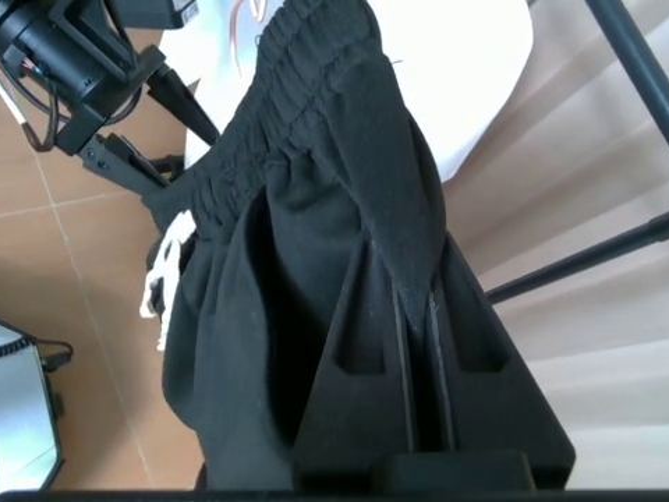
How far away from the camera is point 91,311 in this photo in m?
1.167

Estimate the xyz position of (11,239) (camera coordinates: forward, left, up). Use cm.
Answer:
(114.5, 78.4, 2.9)

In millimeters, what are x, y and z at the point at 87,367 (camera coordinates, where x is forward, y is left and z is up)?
(1126, 596, -282)

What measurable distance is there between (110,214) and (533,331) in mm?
1143

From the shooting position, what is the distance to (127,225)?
4.153 feet

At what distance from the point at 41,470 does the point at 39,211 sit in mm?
649

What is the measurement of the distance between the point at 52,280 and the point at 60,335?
0.137 m

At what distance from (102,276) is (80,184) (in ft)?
0.861

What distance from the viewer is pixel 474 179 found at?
1009 mm

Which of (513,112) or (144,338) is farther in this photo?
(144,338)

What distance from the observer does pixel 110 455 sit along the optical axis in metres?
1.094

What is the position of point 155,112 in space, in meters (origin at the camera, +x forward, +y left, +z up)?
(1.407, 0.543, 0.425)

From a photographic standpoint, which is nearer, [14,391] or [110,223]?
[14,391]

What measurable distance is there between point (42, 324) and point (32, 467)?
1.268ft

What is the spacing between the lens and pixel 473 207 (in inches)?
41.14

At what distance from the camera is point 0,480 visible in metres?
0.812

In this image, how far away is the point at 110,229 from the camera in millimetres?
1245

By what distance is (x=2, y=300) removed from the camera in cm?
109.4

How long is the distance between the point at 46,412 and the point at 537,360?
3.439ft

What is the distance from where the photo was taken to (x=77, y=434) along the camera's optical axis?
1077 millimetres
